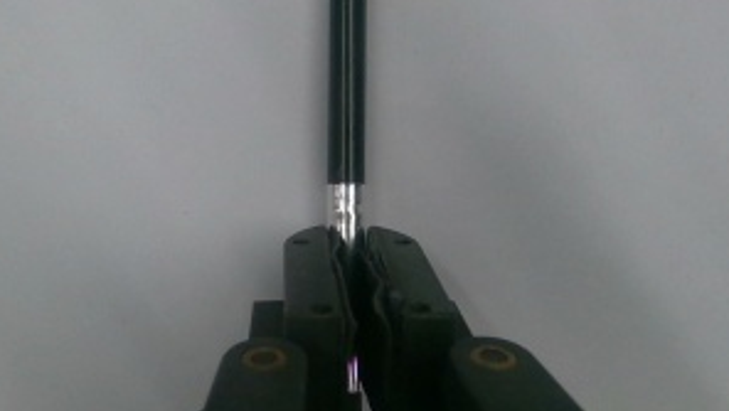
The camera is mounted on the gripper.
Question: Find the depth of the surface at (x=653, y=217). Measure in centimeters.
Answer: 12.5 cm.

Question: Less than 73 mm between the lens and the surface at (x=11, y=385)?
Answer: Nope.

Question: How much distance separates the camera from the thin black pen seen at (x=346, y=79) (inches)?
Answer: 4.3 in.

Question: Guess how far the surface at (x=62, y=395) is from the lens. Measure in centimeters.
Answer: 10.2 cm.

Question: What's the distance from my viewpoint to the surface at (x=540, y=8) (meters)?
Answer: 0.121 m.

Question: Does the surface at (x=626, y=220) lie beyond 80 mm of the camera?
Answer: Yep.

